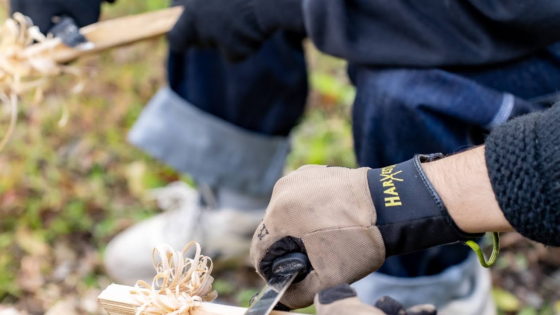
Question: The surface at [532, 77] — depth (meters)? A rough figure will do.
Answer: 0.75 m

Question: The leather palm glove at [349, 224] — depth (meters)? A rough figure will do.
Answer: 0.62 m

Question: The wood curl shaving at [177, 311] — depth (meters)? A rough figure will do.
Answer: 0.63 m

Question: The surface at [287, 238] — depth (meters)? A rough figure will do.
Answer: 0.64 m

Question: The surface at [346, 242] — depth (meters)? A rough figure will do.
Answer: 0.62 m

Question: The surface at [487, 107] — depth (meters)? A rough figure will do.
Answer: 0.72 m

